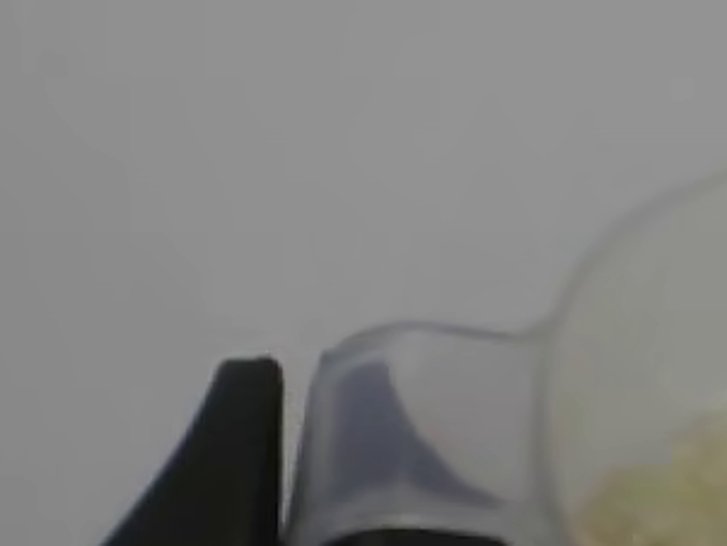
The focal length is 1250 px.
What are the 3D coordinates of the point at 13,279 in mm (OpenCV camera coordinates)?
(-101, 2, 357)

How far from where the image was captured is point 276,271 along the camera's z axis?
1.235 ft

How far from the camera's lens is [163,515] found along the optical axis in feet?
0.300

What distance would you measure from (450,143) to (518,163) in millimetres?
24

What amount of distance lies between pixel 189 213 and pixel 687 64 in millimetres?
174

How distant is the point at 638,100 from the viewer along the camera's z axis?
0.412m

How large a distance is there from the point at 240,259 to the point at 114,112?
5.7cm

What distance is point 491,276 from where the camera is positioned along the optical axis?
402mm

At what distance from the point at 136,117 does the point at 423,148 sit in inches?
3.56

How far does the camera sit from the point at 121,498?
37.1cm

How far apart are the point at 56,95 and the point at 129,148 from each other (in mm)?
26

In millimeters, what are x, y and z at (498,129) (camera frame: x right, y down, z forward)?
(43, -46, 397)

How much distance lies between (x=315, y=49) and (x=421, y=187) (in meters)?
0.055

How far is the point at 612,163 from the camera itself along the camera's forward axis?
0.412 metres

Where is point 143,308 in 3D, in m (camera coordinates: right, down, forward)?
(-0.065, 0.010, 0.365)

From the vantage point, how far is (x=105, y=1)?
0.357 metres

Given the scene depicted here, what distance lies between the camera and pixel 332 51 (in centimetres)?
37.5

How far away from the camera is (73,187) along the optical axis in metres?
0.358
